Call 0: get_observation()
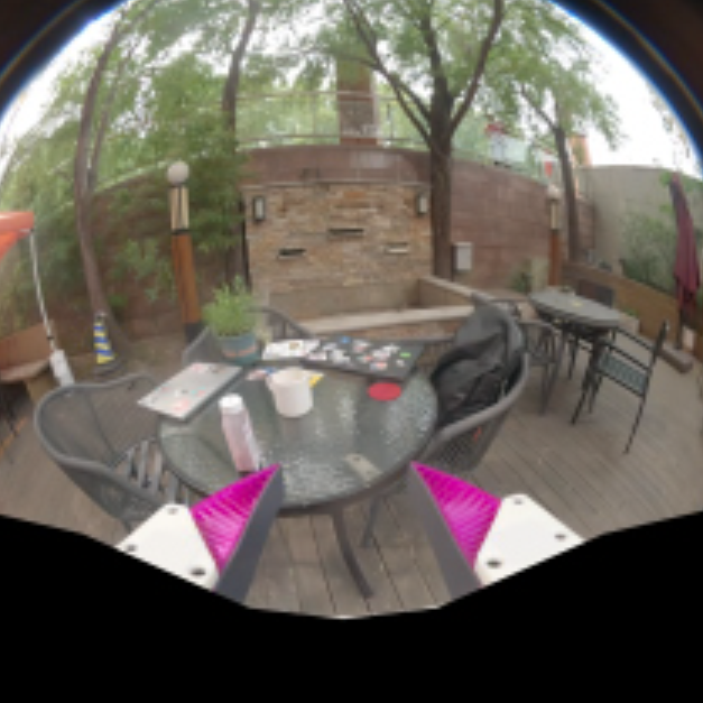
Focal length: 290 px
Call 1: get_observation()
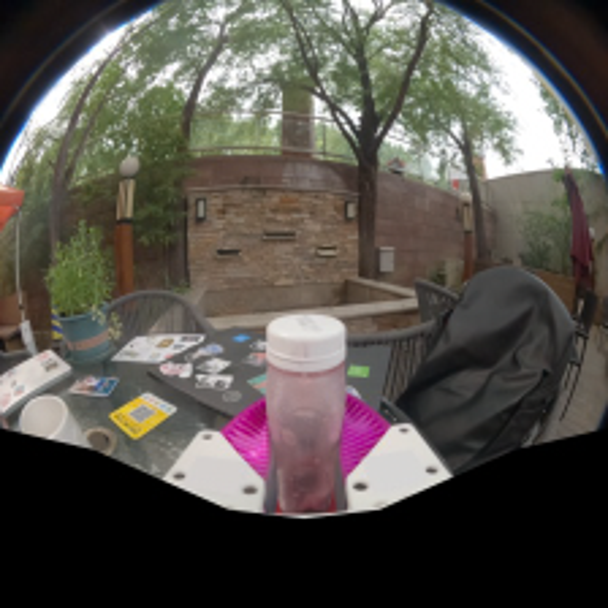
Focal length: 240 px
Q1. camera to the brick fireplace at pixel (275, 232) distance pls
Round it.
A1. 327 centimeters

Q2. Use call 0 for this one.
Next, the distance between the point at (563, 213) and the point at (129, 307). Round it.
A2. 726 centimeters

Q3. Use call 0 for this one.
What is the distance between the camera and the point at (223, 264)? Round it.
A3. 330 centimeters

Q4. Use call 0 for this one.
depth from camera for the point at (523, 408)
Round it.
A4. 161 centimeters

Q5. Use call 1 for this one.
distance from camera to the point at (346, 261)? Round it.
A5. 375 centimeters

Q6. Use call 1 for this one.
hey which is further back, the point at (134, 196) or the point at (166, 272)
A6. The point at (166, 272)

